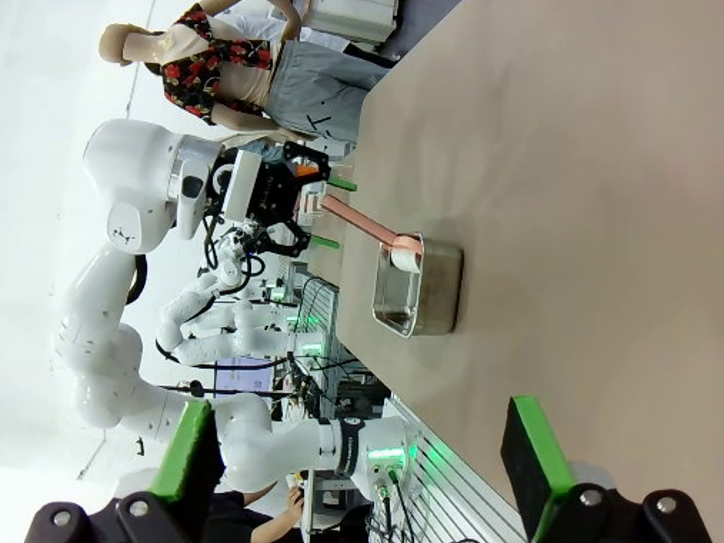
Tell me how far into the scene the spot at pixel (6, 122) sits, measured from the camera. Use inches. about 166.1 inches
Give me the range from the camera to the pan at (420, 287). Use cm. about 57.7 centimetres
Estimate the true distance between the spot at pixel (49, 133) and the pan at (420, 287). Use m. about 5.141 metres
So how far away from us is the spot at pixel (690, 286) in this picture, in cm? about 28.1 centimetres
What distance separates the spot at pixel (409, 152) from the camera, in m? about 0.844 metres
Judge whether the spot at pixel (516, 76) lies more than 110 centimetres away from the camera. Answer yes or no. no
